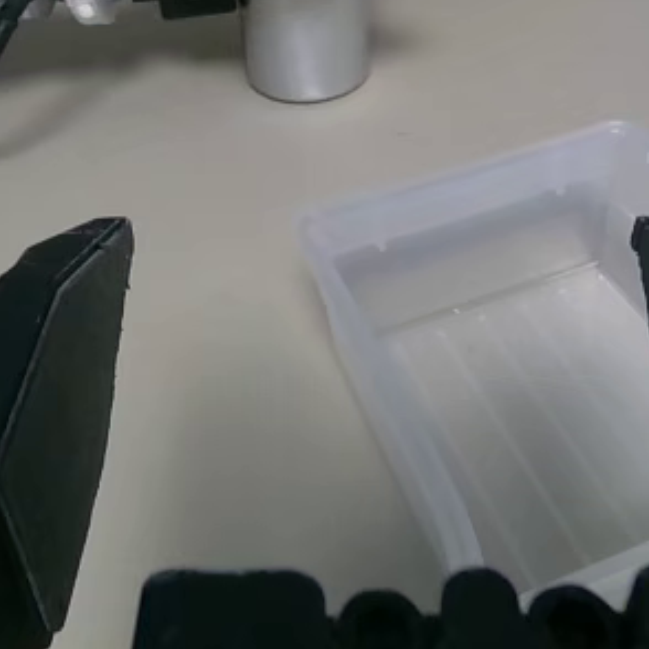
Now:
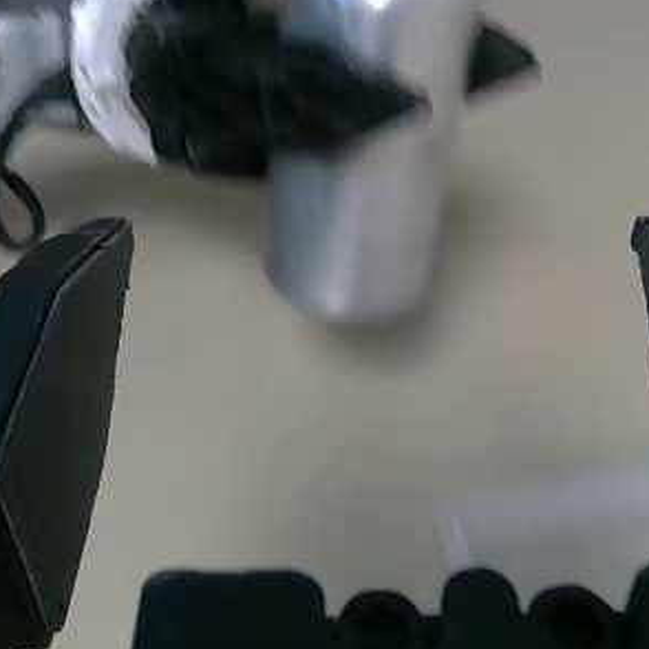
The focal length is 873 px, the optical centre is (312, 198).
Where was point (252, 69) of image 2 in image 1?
moved
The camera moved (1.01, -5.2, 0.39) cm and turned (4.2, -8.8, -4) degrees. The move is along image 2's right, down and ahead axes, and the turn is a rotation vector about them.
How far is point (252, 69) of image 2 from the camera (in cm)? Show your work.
Same point in image 1: it moved, so can't triangulate
Depth by eye ~ 23.5 cm
